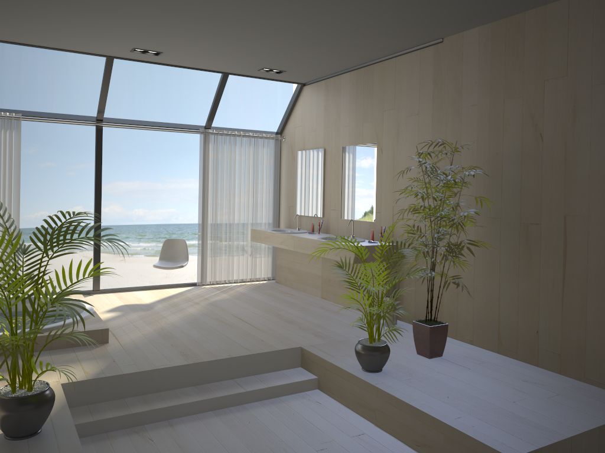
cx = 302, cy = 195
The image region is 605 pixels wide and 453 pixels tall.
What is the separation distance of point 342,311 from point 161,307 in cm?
199

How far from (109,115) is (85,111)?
66 centimetres

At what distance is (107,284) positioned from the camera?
16.2 metres

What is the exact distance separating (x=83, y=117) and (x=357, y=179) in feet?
11.0

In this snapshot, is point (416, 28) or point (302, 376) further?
point (416, 28)

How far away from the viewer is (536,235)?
4.01m

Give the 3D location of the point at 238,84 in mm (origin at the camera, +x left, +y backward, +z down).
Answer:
(2124, -17329, -3688)

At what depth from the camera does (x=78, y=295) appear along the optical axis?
5663 mm

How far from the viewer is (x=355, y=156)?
238 inches

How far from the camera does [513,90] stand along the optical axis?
420 cm

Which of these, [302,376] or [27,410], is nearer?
[27,410]

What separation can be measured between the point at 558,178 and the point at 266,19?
8.69 ft

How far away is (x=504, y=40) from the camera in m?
4.29

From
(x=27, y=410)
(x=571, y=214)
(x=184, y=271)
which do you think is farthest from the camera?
(x=184, y=271)

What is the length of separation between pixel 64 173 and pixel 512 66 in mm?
14368

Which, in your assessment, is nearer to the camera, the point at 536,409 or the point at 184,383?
the point at 536,409

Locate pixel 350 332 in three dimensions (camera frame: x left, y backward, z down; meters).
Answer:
(-0.45, -4.83, 1.28)

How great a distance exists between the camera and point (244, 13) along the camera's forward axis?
4288 millimetres

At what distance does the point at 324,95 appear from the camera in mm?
6626

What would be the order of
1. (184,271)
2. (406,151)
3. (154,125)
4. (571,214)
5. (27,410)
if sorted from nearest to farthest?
(27,410), (571,214), (406,151), (154,125), (184,271)

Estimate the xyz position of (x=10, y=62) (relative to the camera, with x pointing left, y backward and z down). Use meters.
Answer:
(8.25, -14.77, -3.76)

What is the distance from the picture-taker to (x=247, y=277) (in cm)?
732

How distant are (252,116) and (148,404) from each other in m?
14.5
